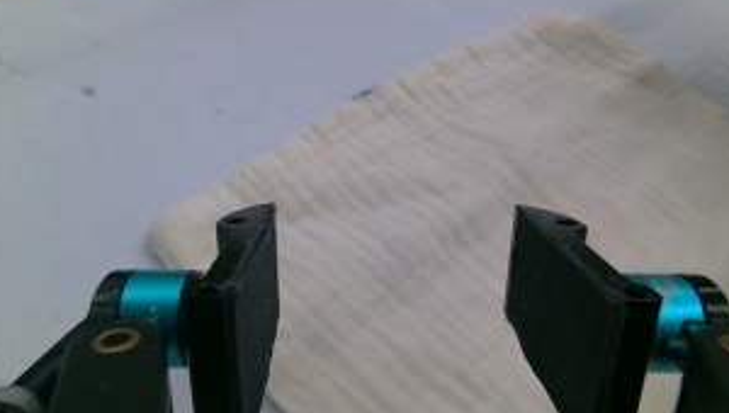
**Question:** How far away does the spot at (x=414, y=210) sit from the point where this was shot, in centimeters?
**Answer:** I'd estimate 22.2 cm.

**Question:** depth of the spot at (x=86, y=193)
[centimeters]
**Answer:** Close to 19.9 cm.

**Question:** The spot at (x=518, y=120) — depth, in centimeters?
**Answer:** About 27.1 cm.

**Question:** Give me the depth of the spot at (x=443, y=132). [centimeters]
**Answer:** That's 25.6 cm.

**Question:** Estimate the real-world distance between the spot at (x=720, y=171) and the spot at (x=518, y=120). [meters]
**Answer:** My estimate is 0.106 m.

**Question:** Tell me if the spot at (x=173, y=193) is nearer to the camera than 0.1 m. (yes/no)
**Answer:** No

